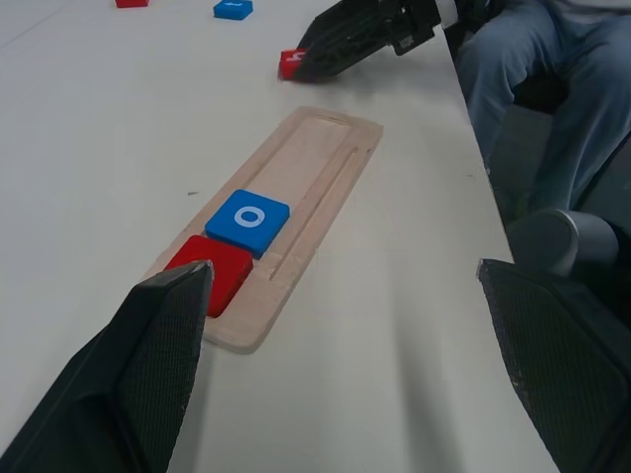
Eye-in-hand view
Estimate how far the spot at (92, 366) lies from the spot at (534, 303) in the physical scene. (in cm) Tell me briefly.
Best guess: 8.0 cm.
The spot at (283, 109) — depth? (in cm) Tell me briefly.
Roughly 26.1 cm from the viewpoint.
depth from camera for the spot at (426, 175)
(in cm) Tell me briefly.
Close to 22.3 cm.
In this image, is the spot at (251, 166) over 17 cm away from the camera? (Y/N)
Y
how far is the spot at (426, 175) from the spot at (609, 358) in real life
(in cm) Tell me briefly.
Around 17.1 cm, point to point.
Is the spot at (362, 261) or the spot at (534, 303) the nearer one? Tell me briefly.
the spot at (534, 303)
